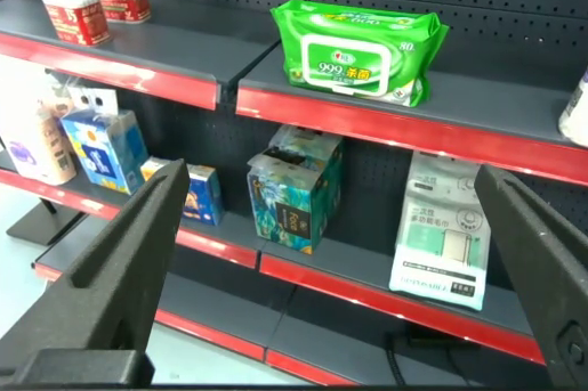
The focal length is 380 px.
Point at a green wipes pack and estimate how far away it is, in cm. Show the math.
Position in the image: (359, 53)
Endpoints: (282, 45), (432, 61)
Span in the image = √((432 - 282)² + (61 - 45)²) = 151 px
True span ≈ 18.9 cm
Distance from the camera = focal length × true span / span in the image = 380 × 18.9 / 151 = 47.6 cm
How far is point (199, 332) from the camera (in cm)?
102.7
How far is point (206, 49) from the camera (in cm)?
60.6
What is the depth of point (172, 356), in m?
1.07
